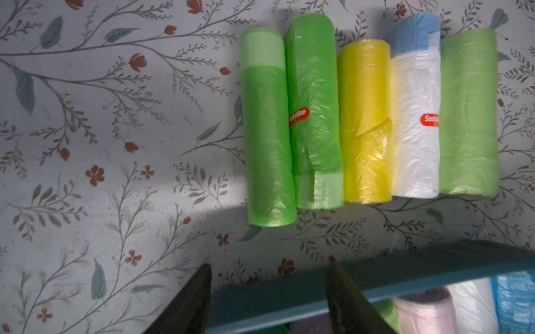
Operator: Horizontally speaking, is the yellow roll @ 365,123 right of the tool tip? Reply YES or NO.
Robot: YES
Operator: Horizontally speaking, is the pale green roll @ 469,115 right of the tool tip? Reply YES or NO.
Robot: YES
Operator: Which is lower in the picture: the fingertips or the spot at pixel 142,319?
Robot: the spot at pixel 142,319
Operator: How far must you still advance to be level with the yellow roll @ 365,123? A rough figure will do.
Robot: 87 mm
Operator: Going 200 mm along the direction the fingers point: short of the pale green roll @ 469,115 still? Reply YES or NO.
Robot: NO
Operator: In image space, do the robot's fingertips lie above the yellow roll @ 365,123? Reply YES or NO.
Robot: NO
